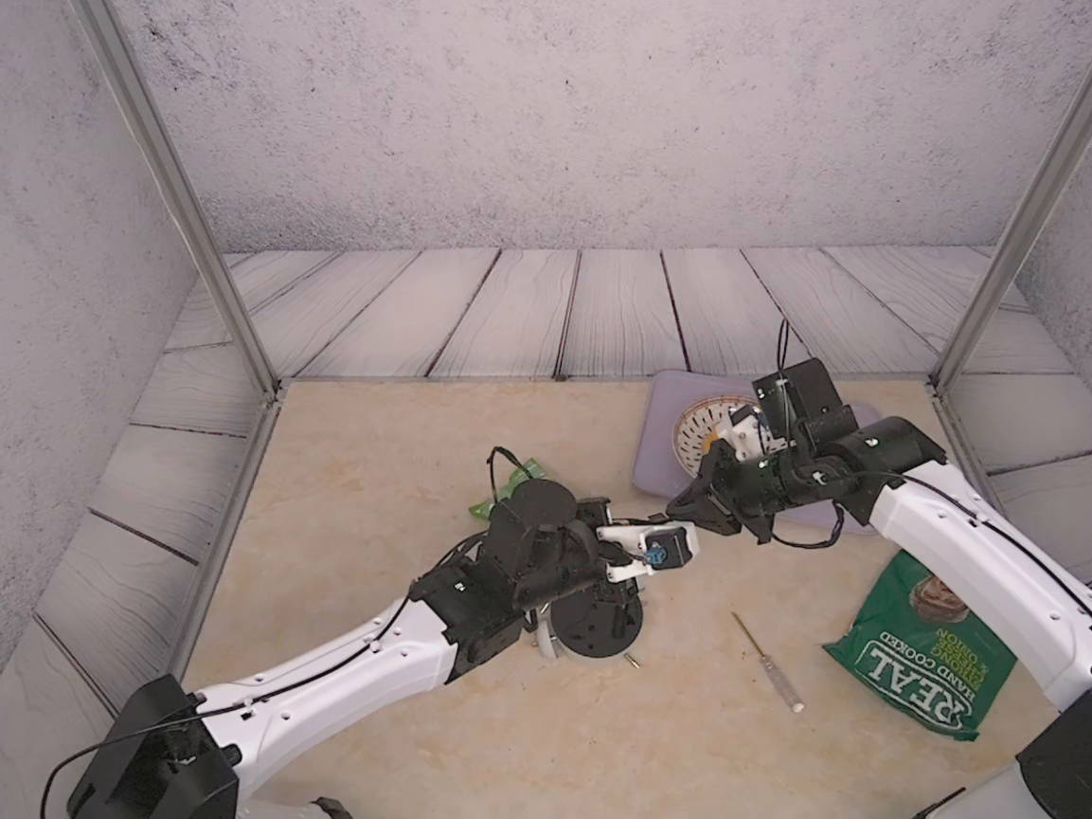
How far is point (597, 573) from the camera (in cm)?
66.5
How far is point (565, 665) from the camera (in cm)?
90.8
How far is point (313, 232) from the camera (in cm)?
106.0
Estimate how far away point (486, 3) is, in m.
0.831
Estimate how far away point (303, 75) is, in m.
0.892
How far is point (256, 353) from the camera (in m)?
1.205
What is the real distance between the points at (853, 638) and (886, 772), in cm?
15.5
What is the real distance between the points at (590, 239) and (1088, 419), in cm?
71.2
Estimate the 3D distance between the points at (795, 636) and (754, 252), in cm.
56.0
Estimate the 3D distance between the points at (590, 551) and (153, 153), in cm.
77.5
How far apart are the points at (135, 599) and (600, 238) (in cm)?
79.5
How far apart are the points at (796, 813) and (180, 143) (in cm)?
112.8
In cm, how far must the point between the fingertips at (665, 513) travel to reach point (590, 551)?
14.5
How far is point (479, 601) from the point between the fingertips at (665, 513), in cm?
26.2
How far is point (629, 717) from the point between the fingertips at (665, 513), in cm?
27.4
